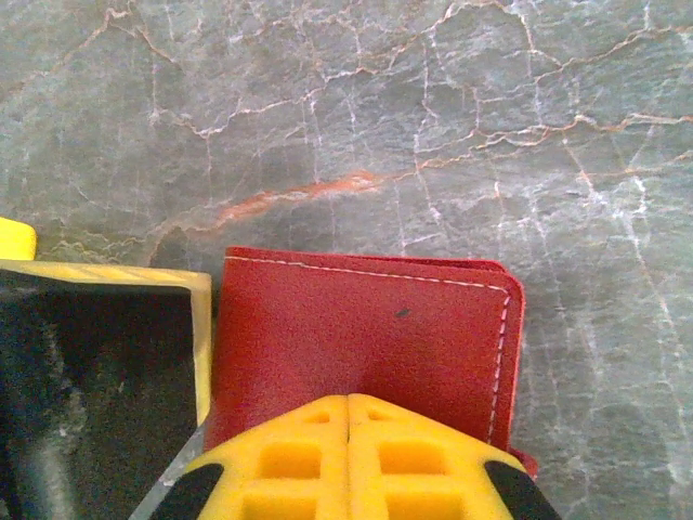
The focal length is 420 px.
the spot at pixel (99,295) range from camera ... 7 cm.
camera-to-red card holder located at (356,324) distance ... 9 cm.
the red card holder located at (356,324) / the spot at pixel (125,340) distance ... 4 cm.
camera-to-spot at pixel (188,179) distance ... 12 cm.
